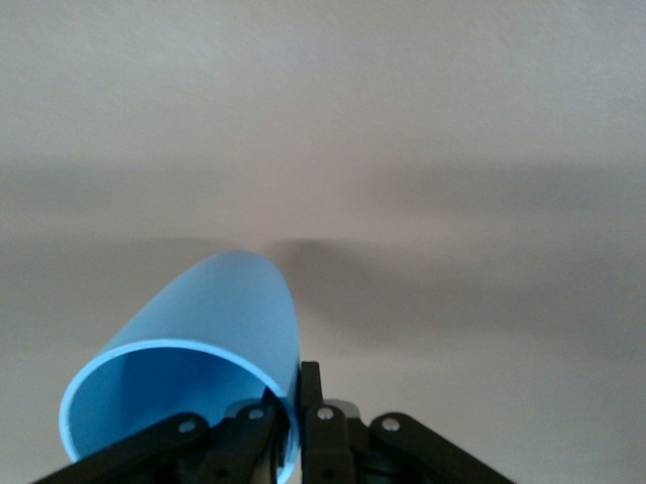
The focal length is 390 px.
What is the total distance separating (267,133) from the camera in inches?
9.82

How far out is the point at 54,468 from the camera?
374mm

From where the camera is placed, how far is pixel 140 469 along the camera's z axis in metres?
0.093

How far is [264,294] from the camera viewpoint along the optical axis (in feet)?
0.543

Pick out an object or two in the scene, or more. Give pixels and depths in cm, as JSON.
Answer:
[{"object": "cup", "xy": [197, 343], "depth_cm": 11.5}]

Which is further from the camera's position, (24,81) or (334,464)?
(24,81)

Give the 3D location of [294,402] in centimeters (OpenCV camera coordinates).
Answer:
(-1.1, 5.4, 13.1)

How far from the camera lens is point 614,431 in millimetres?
310

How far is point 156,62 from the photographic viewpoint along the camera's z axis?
0.240 metres

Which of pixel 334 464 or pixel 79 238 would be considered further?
pixel 79 238

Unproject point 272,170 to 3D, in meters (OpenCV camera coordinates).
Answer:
(-0.035, -0.048, 0.258)

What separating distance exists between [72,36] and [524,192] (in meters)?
0.300

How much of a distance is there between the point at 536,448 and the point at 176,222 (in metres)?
0.340

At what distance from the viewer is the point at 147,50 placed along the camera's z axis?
23.8 cm

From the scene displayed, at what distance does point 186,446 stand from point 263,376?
1.12 inches

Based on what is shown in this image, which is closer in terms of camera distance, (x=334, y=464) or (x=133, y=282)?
(x=334, y=464)

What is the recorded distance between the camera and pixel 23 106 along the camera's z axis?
25.5cm

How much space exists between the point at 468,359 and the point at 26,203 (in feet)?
1.135
